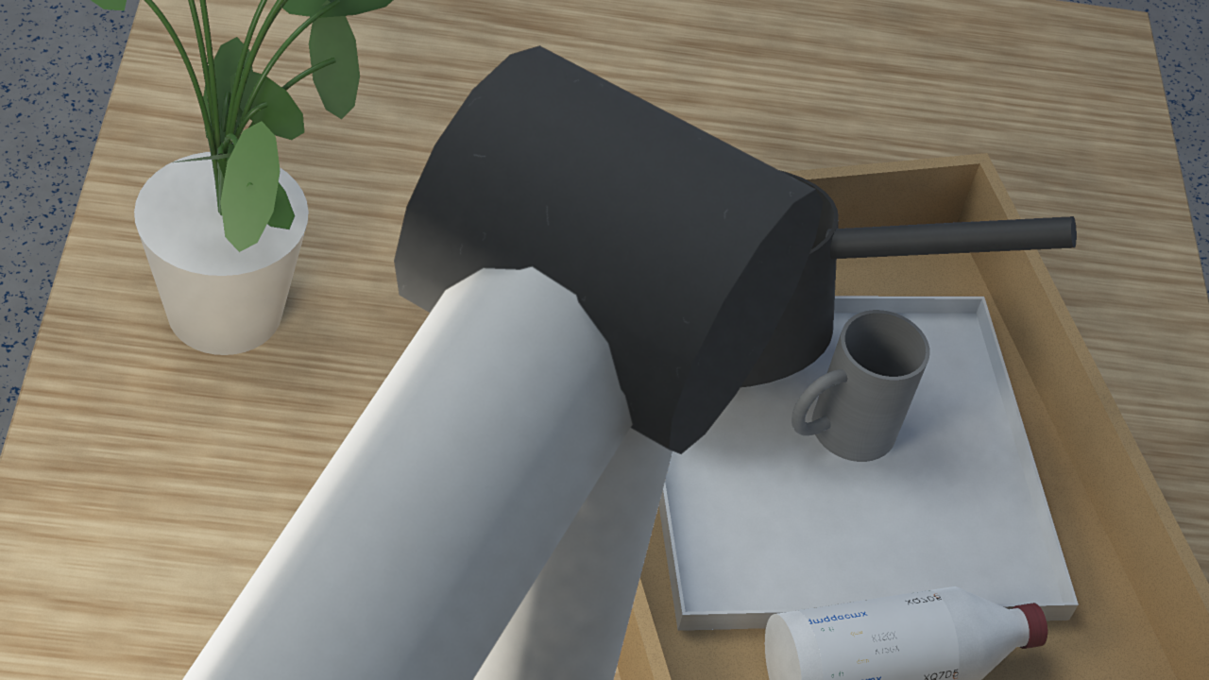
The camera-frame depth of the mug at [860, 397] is 139 centimetres.
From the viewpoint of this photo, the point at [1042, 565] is 141 centimetres away.
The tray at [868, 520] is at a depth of 141 centimetres.
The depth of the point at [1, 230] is 237 centimetres.
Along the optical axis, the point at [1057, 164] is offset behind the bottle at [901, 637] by 42 centimetres.
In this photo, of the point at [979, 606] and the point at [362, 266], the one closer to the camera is the point at [979, 606].
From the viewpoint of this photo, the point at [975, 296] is 157 centimetres away.
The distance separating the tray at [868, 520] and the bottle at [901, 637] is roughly 15 centimetres.
